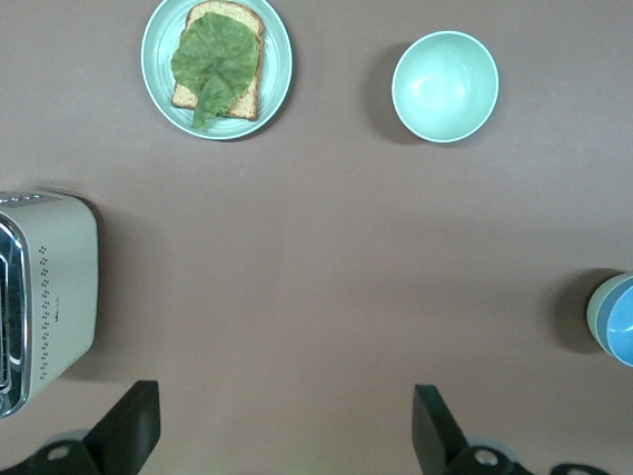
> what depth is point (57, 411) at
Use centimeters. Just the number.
68.4
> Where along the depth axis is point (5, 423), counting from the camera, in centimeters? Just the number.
68.8
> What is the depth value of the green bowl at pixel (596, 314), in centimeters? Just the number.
61.1
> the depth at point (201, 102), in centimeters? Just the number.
56.6
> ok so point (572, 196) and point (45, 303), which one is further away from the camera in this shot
point (572, 196)
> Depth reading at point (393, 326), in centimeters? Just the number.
65.9
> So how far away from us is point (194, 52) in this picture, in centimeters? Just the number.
56.2
